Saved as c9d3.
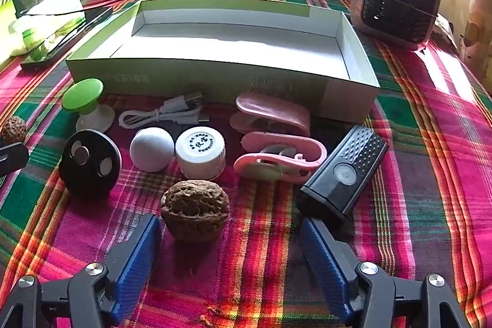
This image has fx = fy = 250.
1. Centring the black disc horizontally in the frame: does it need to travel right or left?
right
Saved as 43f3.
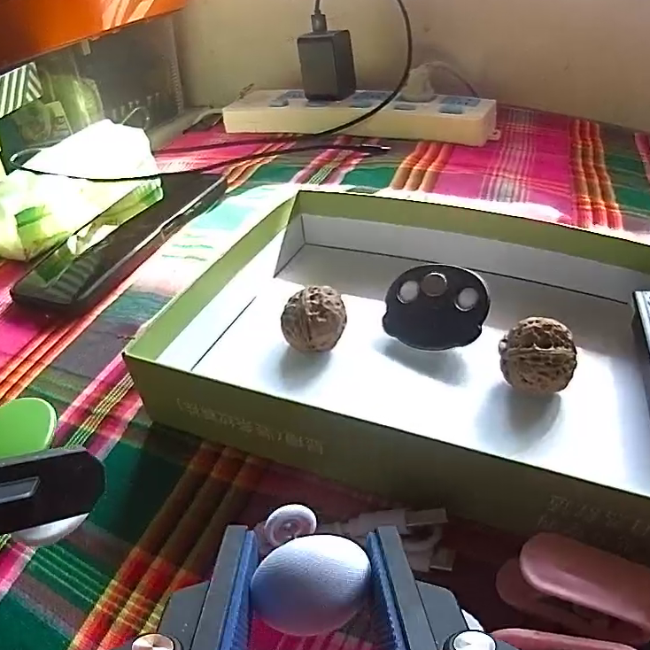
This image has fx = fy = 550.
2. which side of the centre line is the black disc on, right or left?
right
